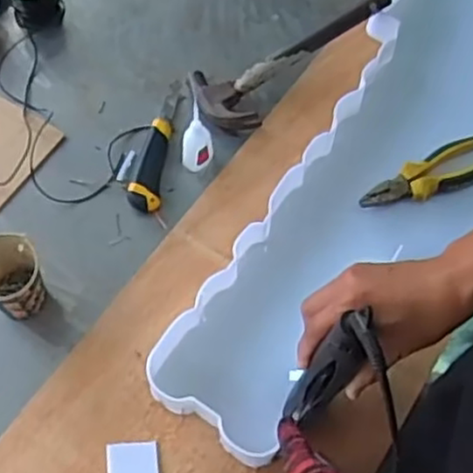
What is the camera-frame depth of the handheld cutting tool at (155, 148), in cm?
92.7
